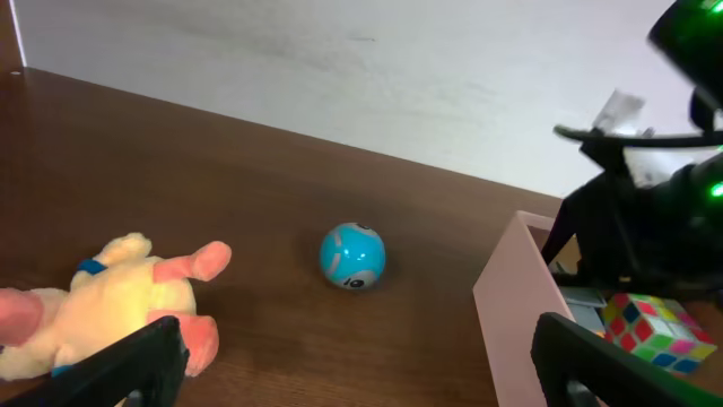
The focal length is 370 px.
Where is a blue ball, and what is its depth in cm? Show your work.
Position in the image: (353, 258)
Edges: (352, 223), (352, 288)
Apparent span = 288 - 223 = 65 px
Physical span ≈ 5.7 cm
Distance from the camera = focal length * physical span / apparent span = 370 * 5.7 / 65 = 32.4 cm
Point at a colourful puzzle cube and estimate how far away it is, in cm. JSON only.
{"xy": [651, 327], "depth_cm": 30.7}
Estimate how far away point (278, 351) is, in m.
0.272
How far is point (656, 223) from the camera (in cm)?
21.2
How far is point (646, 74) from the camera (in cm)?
54.3
